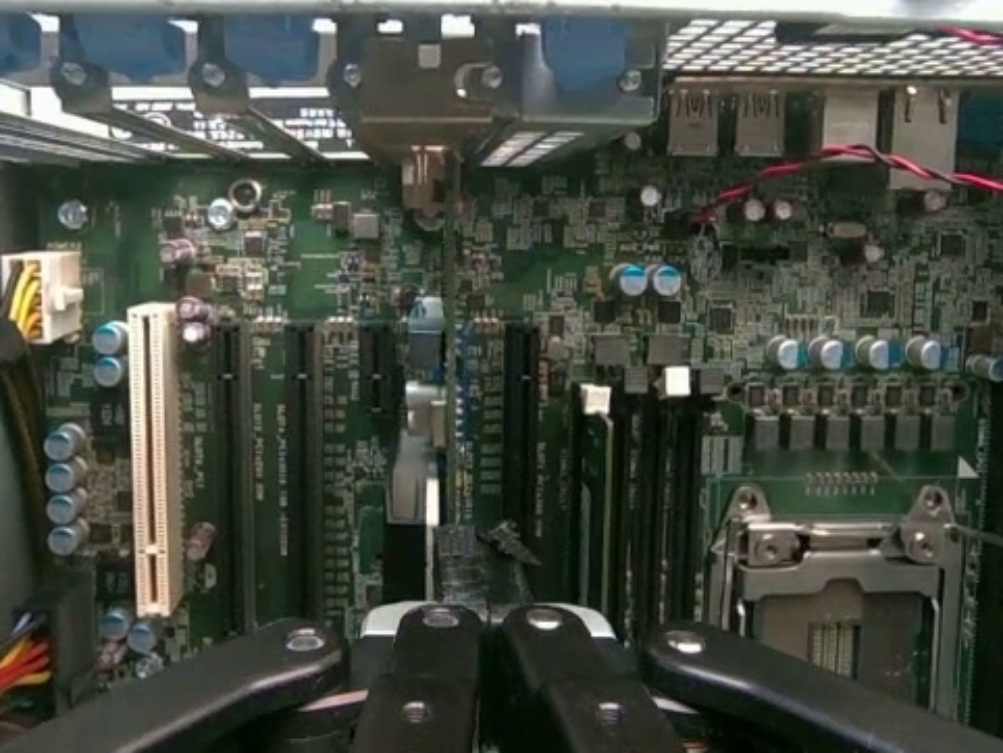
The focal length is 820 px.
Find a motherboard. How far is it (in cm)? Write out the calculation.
Location: (687, 383)
Edge pixels: (45, 371), (989, 408)
Size in the image = √((989 - 45)² + (408 - 371)²) = 945 px
Physical size ≈ 27.3 cm
Distance = focal length × physical size / size in the image = 820 × 27.3 / 945 = 23.7 cm
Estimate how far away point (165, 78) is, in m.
0.117
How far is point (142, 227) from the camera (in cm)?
22.9
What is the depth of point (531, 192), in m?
0.231
